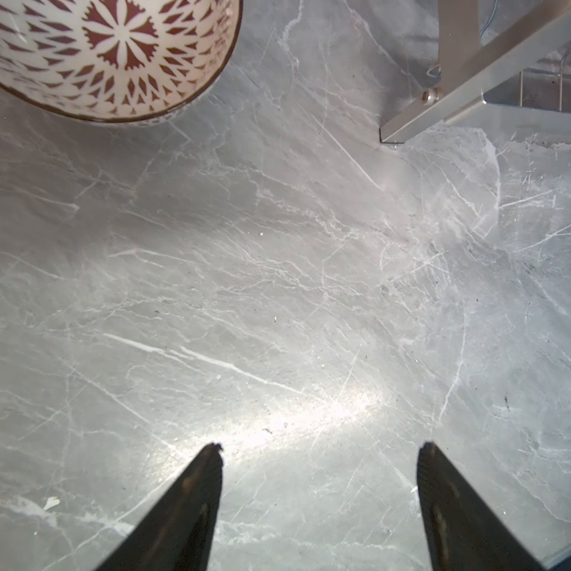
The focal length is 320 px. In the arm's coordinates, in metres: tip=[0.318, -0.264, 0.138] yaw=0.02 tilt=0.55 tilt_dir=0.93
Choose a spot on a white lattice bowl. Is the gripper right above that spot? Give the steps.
White lattice bowl: pixel (99, 60)
Spot straight below the gripper: (257, 355)
Error right in the image ≈ -0.078 m
Error up in the image ≈ 0.152 m
Image right, in the arm's axes = (cos(yaw), sin(yaw)) = (cos(0.02), sin(0.02)) = (1.000, 0.020)
Image up, in the arm's axes = (-sin(yaw), cos(yaw)) = (-0.020, 1.000)
Move = error right × image right + error up × image up = -0.078 × (1.000, 0.020) + 0.152 × (-0.020, 1.000) = (-0.081, 0.150) m
Target = tip + move = (0.318, -0.264) + (-0.081, 0.150) = (0.237, -0.114) m
Distance to move = √((-0.081)² + 0.150²) = 0.170 m
Lined up (within 0.02 m)? 0.170 ≥ 0.02, so no
